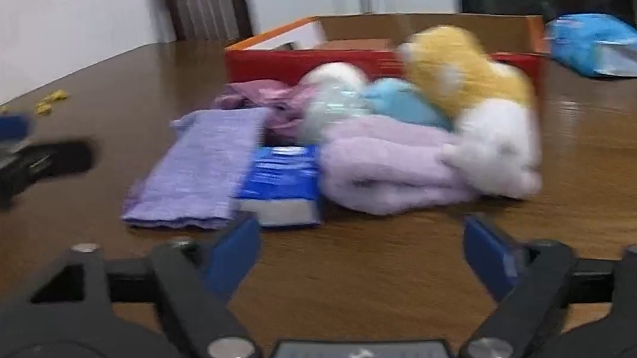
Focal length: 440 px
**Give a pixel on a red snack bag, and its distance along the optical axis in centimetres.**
Not in the image.

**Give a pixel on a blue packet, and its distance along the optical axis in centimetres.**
[279, 181], 28.2 cm

